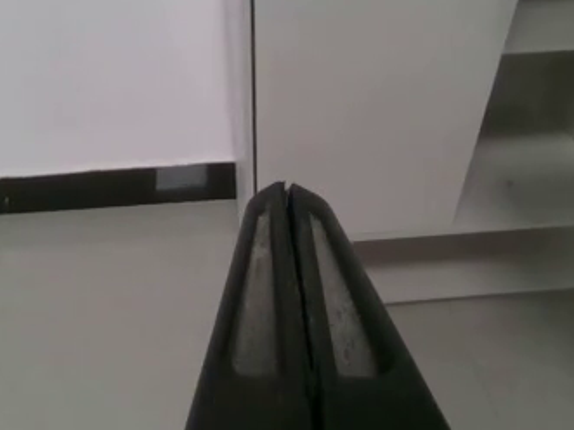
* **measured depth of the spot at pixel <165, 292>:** 70.8 centimetres
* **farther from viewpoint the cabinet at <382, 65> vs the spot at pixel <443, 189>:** the spot at pixel <443, 189>
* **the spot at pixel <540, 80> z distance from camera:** 77.8 centimetres
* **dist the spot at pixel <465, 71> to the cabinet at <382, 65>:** 7.7 centimetres
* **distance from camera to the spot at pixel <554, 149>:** 73.5 centimetres
